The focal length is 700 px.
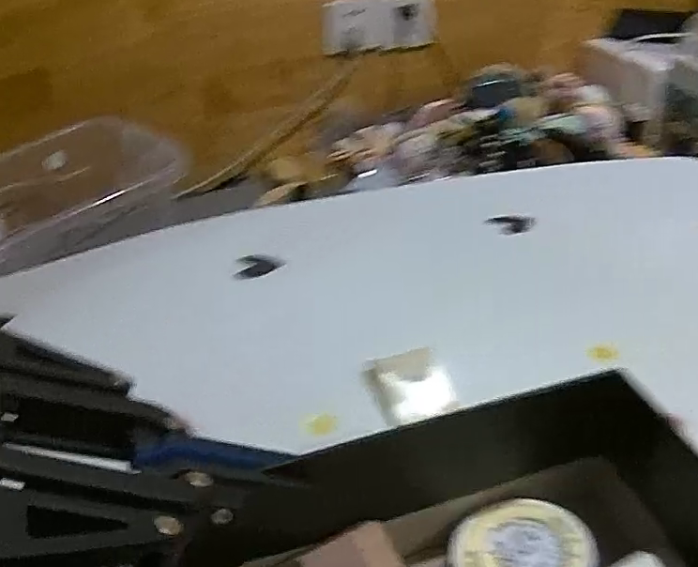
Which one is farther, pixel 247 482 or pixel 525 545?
pixel 525 545

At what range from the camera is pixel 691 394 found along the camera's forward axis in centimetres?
32.7

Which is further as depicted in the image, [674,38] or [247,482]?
[674,38]

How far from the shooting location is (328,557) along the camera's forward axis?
0.743 feet

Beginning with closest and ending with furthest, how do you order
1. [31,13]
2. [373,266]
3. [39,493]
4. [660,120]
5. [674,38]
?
[39,493] < [373,266] < [31,13] < [660,120] < [674,38]

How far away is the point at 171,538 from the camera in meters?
0.163

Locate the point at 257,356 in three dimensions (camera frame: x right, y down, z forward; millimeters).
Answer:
(-50, 38, 380)

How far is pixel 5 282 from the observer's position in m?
0.488

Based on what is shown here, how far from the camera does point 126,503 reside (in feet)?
0.548

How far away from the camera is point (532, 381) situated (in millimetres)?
347

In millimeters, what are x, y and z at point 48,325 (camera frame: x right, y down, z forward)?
(-197, 19, 427)

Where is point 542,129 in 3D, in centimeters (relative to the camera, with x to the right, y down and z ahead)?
(27.0, -23.0, 97.2)

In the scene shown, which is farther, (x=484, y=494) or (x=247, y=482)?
(x=484, y=494)

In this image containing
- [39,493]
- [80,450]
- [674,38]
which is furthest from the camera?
[674,38]

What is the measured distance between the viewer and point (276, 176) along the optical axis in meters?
1.083

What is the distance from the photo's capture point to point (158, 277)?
46.2cm

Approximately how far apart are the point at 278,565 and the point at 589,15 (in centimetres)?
116.0

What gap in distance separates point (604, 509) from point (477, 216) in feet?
0.966

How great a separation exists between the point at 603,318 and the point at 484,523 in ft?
0.609

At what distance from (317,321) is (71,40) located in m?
0.779

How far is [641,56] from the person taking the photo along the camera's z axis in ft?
3.440

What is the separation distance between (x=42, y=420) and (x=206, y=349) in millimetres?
195

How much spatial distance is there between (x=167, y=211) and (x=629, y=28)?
2.924ft
